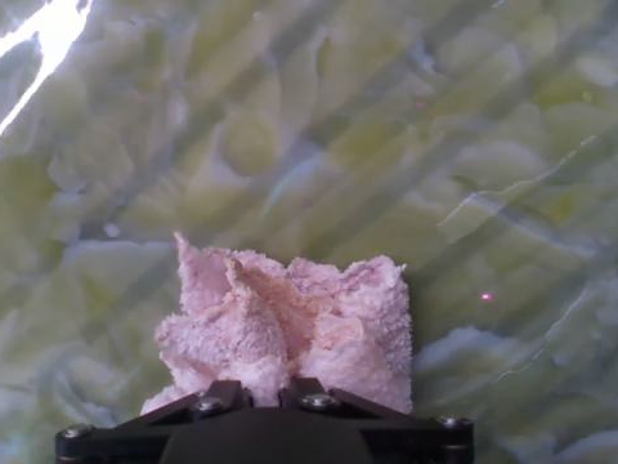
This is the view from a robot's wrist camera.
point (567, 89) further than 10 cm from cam Yes
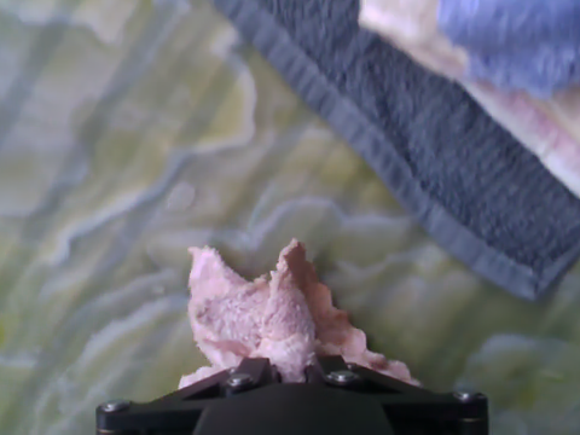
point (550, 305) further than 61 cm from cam No
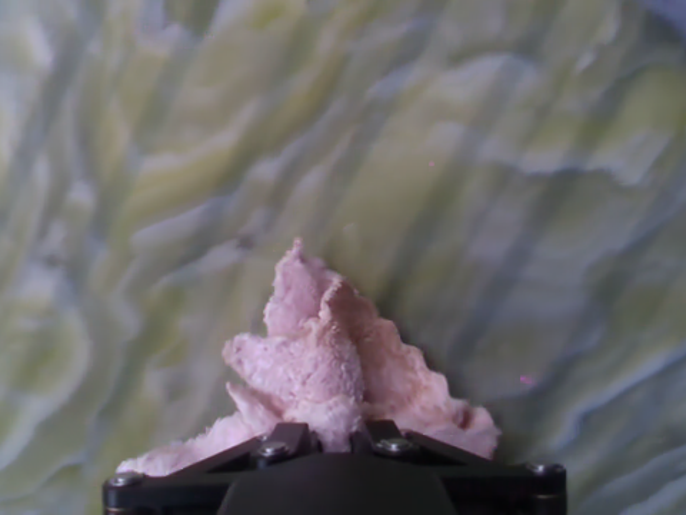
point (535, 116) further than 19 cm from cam Yes
